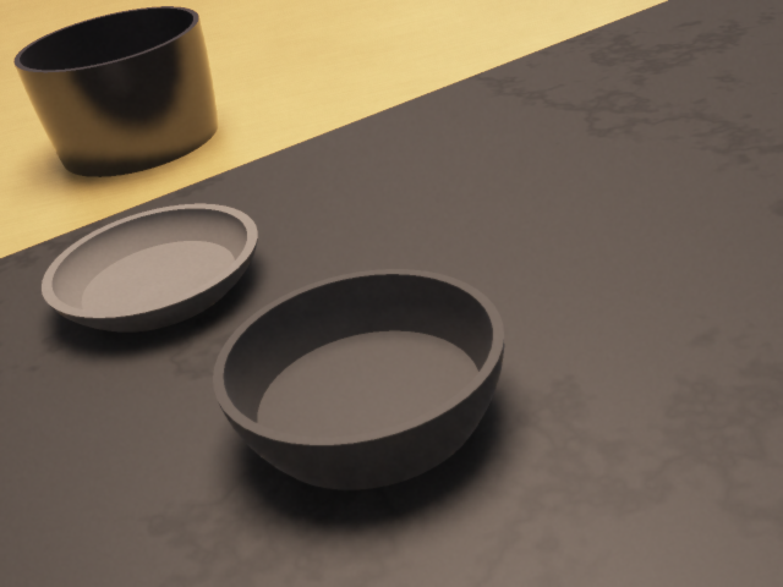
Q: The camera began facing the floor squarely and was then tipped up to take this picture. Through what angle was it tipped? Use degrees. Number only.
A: 58
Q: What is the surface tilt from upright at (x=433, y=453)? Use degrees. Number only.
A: 25
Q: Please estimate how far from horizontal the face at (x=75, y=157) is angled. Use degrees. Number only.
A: 82
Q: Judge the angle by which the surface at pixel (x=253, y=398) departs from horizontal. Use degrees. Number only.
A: 64
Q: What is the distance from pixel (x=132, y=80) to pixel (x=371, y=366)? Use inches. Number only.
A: 6
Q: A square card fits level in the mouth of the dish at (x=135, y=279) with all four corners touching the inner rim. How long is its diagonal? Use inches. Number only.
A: 2
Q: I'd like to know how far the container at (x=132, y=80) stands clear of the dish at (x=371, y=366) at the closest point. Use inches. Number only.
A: 5
